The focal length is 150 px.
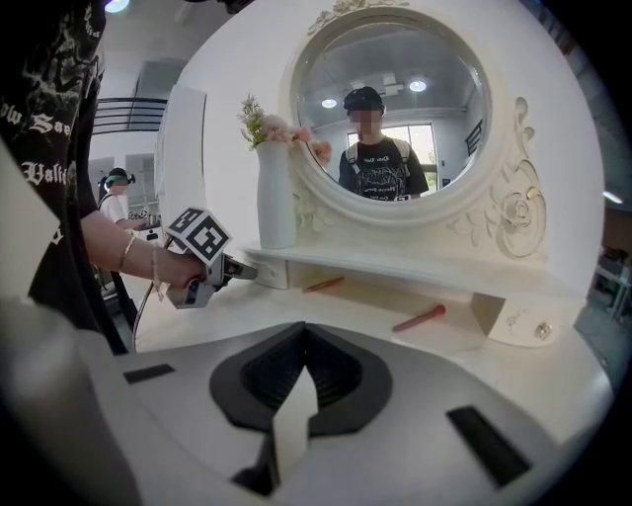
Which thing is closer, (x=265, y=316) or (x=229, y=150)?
(x=265, y=316)

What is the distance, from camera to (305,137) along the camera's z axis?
0.937 feet

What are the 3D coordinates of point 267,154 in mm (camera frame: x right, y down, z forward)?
(-96, -208, 277)

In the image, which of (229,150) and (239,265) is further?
(229,150)

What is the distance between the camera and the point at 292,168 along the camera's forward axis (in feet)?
1.098

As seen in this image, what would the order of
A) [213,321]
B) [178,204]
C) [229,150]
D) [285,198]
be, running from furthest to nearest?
1. [178,204]
2. [229,150]
3. [285,198]
4. [213,321]

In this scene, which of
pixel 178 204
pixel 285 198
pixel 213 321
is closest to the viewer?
pixel 213 321

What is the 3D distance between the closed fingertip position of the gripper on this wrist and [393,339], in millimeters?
154

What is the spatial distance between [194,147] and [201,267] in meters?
0.998

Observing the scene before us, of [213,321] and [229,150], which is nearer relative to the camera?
[213,321]

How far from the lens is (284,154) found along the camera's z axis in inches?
11.40

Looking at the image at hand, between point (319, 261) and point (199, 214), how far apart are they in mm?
204

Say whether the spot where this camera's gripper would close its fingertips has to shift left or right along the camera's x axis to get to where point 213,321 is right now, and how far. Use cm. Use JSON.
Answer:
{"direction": "left", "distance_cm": 17.0}

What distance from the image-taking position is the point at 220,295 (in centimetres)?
31.0

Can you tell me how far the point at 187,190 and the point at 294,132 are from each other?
84.6 cm

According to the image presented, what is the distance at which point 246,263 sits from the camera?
37.0cm

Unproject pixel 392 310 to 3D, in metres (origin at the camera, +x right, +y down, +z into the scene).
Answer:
(0.141, 0.102, 0.234)

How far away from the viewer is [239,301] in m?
0.289

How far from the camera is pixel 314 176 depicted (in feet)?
1.065

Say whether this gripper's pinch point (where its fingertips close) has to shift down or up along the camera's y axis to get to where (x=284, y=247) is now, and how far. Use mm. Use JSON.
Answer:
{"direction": "up", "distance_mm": 64}

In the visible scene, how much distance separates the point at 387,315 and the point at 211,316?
0.317m

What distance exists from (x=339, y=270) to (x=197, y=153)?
109.3 cm

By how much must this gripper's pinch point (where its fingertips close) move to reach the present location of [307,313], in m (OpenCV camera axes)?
(-0.001, 0.054, 0.144)

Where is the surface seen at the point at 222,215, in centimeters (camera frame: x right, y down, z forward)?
(-48.0, -19.7, 72.0)

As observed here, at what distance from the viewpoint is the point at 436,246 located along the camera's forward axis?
0.769 ft

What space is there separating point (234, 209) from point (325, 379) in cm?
72.2

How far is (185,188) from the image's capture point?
27.41 inches
